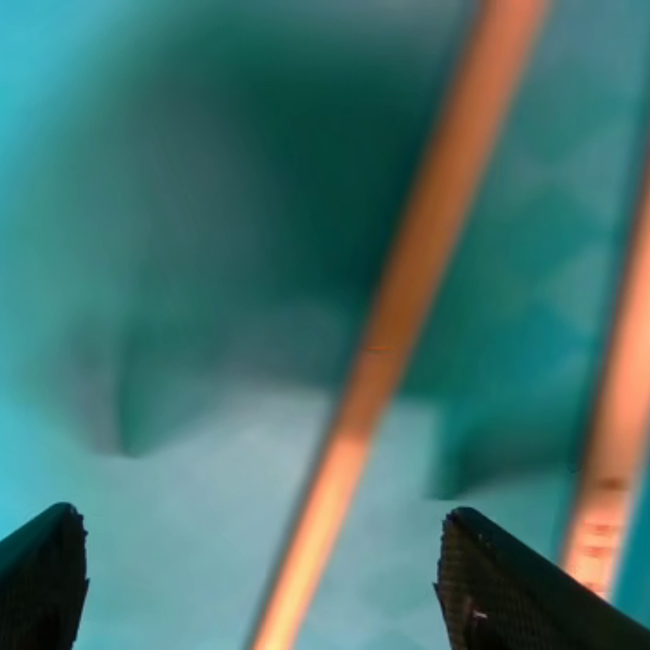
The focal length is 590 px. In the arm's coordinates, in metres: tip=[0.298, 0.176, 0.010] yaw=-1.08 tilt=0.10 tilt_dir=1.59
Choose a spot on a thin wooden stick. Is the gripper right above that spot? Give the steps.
Thin wooden stick: pixel (508, 26)
Going straight down, the gripper lands at: (267, 477)
Error right in the image ≈ 0.032 m
Error up in the image ≈ 0.076 m
Image right, in the arm's axes = (cos(yaw), sin(yaw)) = (cos(-1.08), sin(-1.08)) = (0.471, -0.882)
Image up, in the arm's axes = (-sin(yaw), cos(yaw)) = (0.882, 0.471)
Move = error right × image right + error up × image up = 0.032 × (0.471, -0.882) + 0.076 × (0.882, 0.471) = (0.082, 0.008) m
New position = tip + move = (0.298, 0.176) + (0.082, 0.008) = (0.380, 0.184) m
Length of the move = √(0.082² + 0.008²) = 0.082 m
Lined up (within 0.02 m)? 0.082 ≥ 0.02, so no
